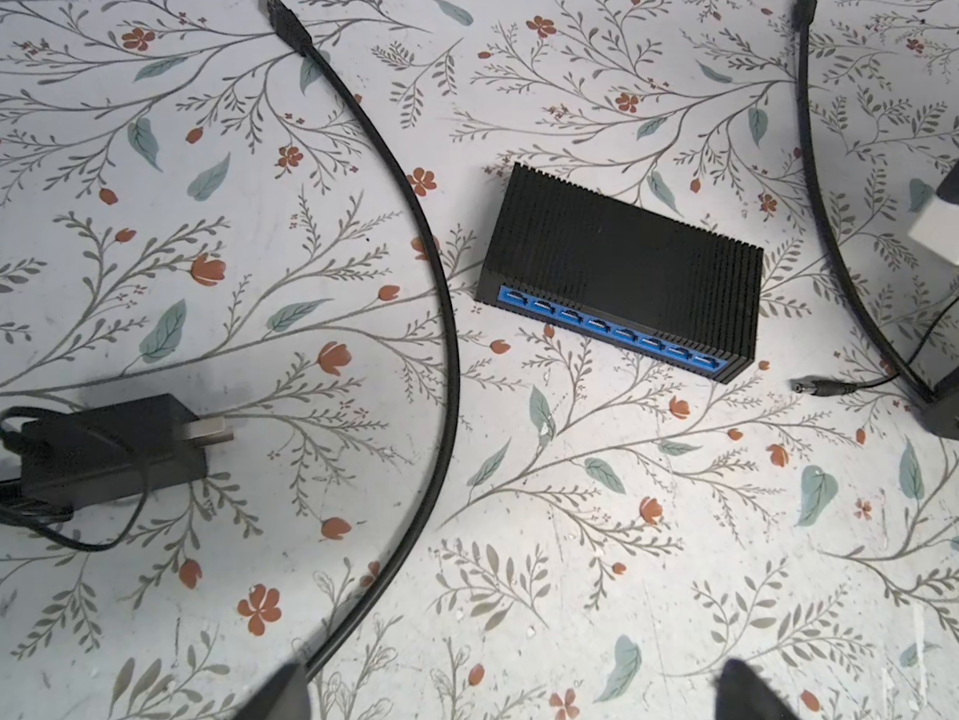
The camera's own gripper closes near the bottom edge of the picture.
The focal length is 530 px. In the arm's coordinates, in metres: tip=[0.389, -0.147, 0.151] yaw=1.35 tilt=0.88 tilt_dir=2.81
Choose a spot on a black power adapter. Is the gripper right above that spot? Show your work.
Black power adapter: pixel (118, 449)
Going straight down, the gripper lands at: (463, 660)
Gap right in the image ≈ -0.130 m
Gap up in the image ≈ 0.068 m
Image right, in the arm's axes = (cos(yaw), sin(yaw)) = (cos(1.35), sin(1.35)) = (0.219, 0.976)
Image up, in the arm's axes = (-sin(yaw), cos(yaw)) = (-0.976, 0.219)
Move = gap right × image right + gap up × image up = -0.130 × (0.219, 0.976) + 0.068 × (-0.976, 0.219) = (-0.095, -0.112) m
Target = tip + move = (0.389, -0.147) + (-0.095, -0.112) = (0.294, -0.259) m
Length of the move = √((-0.095)² + (-0.112)²) = 0.147 m
Lined up (within 0.02 m)? 0.147 ≥ 0.02, so no
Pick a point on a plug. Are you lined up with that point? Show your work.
Plug: pixel (814, 388)
Going straight down, the gripper lands at: (463, 660)
Gap right in the image ≈ 0.187 m
Gap up in the image ≈ 0.122 m
Image right, in the arm's axes = (cos(yaw), sin(yaw)) = (cos(1.35), sin(1.35)) = (0.219, 0.976)
Image up, in the arm's axes = (-sin(yaw), cos(yaw)) = (-0.976, 0.219)
Move = gap right × image right + gap up × image up = 0.187 × (0.219, 0.976) + 0.122 × (-0.976, 0.219) = (-0.078, 0.209) m
Target = tip + move = (0.389, -0.147) + (-0.078, 0.209) = (0.311, 0.062) m
Length of the move = √((-0.078)² + 0.209²) = 0.223 m
Lined up (within 0.02 m)? 0.223 ≥ 0.02, so no
